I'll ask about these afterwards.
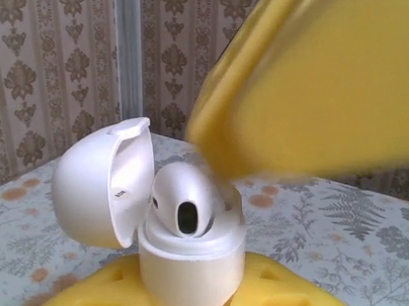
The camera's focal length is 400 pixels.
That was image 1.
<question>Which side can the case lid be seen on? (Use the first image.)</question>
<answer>Left</answer>
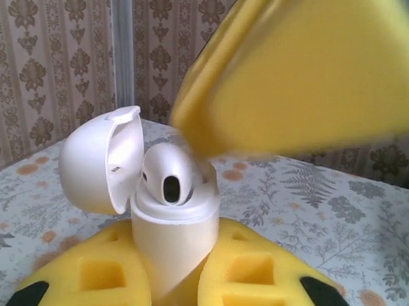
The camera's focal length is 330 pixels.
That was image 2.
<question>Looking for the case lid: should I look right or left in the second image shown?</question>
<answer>Left</answer>
